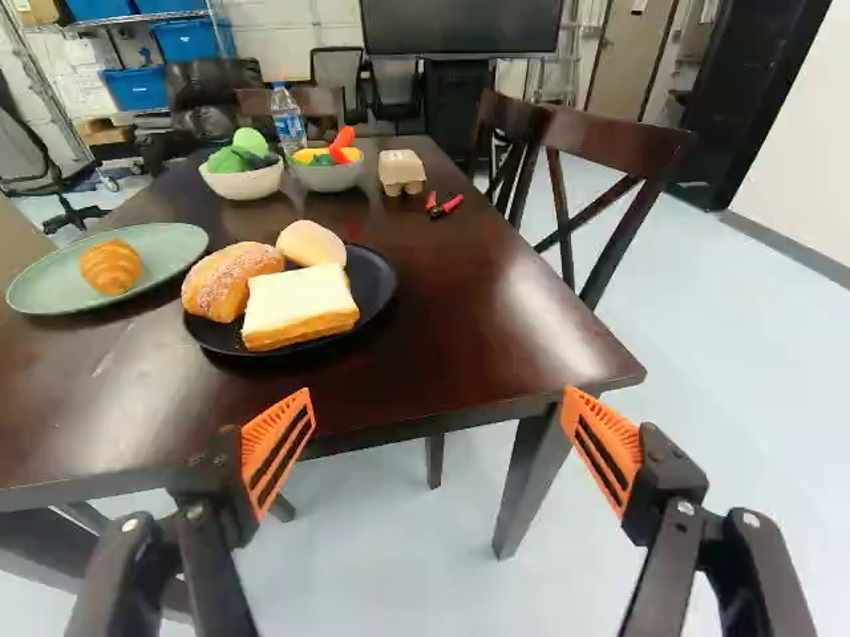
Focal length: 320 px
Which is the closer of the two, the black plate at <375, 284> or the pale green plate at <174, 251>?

black plate

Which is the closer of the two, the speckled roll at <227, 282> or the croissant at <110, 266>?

speckled roll

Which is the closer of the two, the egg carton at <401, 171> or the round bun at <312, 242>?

round bun

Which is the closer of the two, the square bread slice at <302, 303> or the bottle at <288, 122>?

square bread slice

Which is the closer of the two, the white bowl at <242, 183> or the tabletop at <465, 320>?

tabletop

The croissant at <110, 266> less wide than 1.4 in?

No

